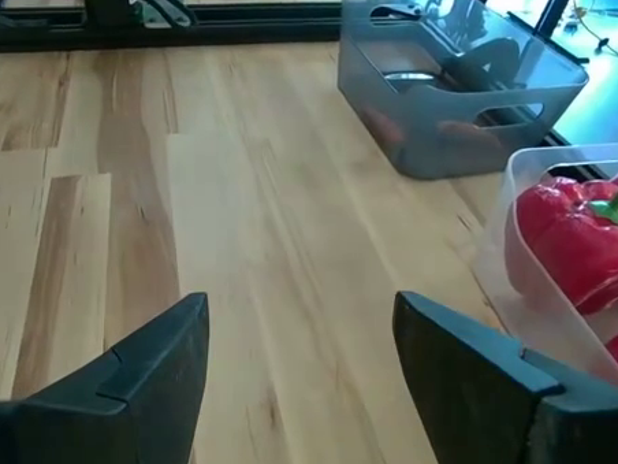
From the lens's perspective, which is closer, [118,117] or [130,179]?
[130,179]

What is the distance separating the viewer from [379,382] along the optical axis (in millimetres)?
243

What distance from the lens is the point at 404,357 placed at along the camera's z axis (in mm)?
101

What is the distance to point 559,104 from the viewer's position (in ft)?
1.137

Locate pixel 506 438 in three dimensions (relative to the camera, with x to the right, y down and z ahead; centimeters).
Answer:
(2.9, 3.1, 6.8)

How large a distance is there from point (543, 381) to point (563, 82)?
377 millimetres

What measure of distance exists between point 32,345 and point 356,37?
42.5 cm

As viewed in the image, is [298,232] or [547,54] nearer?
[298,232]

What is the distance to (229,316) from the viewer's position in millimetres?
257

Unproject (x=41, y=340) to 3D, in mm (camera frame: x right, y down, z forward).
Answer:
(-147, 59, 229)

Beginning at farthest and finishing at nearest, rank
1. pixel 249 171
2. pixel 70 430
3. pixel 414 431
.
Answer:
1. pixel 249 171
2. pixel 414 431
3. pixel 70 430

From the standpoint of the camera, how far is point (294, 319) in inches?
10.32

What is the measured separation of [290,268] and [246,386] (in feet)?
0.277

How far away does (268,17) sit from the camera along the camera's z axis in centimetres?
53.5

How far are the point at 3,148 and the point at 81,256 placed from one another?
0.145m

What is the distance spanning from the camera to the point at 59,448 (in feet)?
0.125

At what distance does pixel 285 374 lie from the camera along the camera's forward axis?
0.781 feet

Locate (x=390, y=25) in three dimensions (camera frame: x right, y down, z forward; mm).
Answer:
(88, -228, 501)

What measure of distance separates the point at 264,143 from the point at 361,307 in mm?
177

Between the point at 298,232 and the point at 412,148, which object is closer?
the point at 298,232

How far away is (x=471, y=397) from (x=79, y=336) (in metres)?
0.223

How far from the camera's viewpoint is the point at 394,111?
0.359m

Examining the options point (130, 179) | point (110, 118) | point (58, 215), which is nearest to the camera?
point (58, 215)
